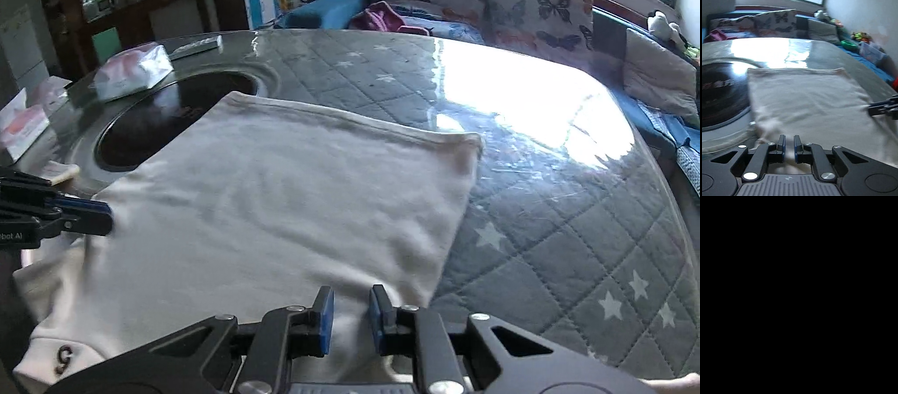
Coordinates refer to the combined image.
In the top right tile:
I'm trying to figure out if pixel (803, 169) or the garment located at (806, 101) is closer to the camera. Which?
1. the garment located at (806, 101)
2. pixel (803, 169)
2. pixel (803, 169)
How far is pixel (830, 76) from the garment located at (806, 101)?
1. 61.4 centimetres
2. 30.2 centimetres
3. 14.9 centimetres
3. 14.9 centimetres
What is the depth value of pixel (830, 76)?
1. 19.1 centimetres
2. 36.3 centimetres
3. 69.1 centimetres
2. 36.3 centimetres
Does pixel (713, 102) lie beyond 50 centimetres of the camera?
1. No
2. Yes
1. No
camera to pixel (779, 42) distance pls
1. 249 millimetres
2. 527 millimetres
2. 527 millimetres
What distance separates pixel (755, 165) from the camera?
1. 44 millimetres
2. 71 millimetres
2. 71 millimetres
